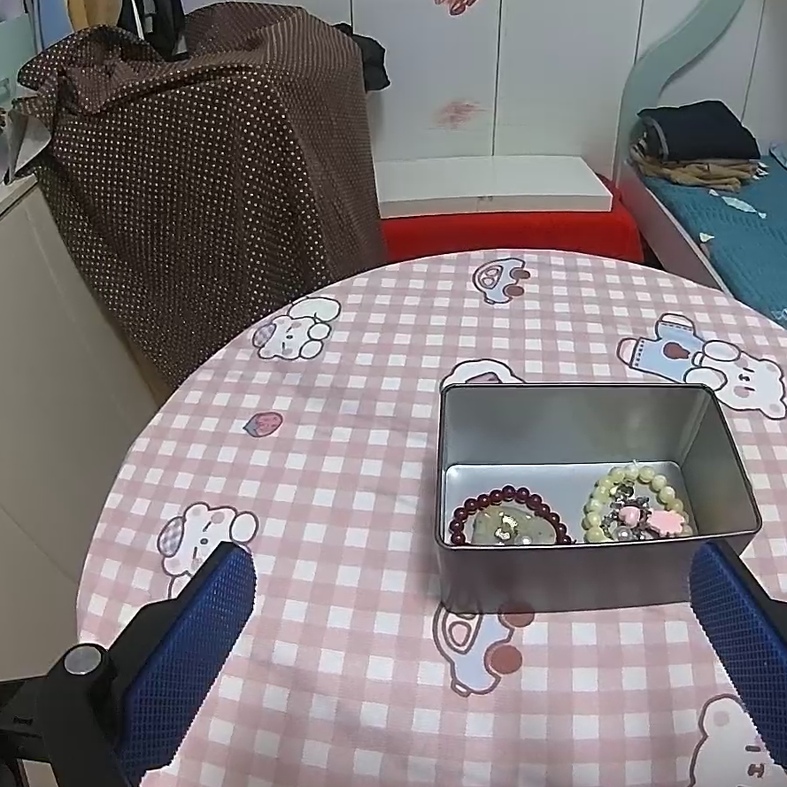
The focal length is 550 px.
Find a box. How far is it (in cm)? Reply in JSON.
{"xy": [544, 437], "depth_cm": 30.3}
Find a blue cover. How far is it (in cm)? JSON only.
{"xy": [781, 254], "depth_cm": 109.0}
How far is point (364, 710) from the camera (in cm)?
22.0
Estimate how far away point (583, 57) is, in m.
1.328
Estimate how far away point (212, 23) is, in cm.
97.2
